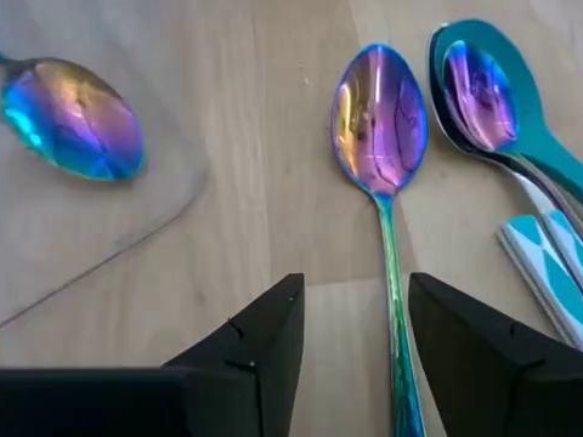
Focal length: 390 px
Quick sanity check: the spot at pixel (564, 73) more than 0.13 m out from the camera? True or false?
True.
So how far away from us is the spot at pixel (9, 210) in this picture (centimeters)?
14
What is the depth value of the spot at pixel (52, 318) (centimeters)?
13
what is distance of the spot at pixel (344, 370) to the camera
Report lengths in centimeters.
12
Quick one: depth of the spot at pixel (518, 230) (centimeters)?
13
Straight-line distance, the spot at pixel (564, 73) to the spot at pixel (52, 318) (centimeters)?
24
